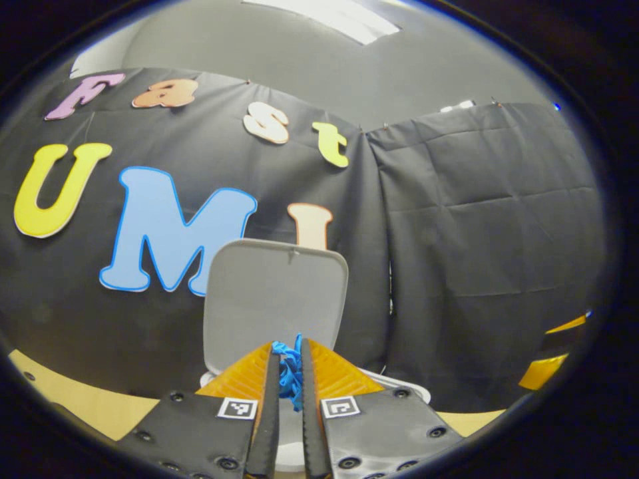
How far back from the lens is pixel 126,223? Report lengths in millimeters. Roughly 332 mm from the viewpoint.
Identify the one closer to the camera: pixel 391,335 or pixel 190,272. Pixel 190,272 is the nearer one.
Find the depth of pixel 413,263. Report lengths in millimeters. 811 mm.
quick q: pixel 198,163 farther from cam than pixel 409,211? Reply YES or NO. NO
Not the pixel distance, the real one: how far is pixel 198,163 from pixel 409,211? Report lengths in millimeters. Best guess: 821 mm.
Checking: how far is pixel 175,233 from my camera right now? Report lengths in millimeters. Depth: 418 mm.
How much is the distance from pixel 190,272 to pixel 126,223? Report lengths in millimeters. Roughly 212 mm in a straight line.
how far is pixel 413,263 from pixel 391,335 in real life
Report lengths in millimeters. Straight line: 356 mm.
